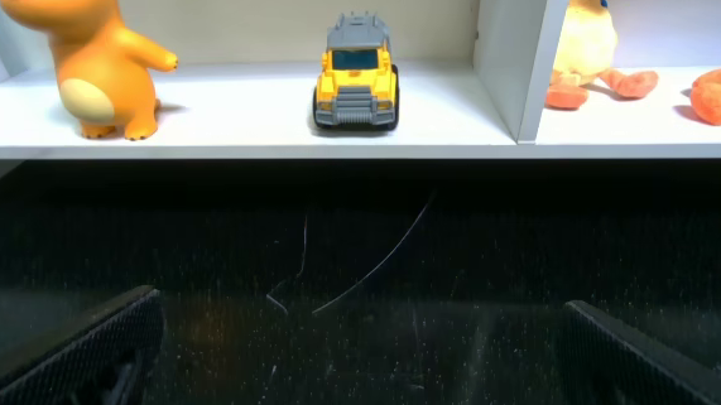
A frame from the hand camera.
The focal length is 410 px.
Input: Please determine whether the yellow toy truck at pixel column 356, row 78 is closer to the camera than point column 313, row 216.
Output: Yes
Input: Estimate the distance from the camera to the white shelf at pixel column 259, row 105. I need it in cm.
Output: About 35.2 cm
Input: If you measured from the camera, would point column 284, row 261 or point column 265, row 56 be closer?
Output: Point column 284, row 261
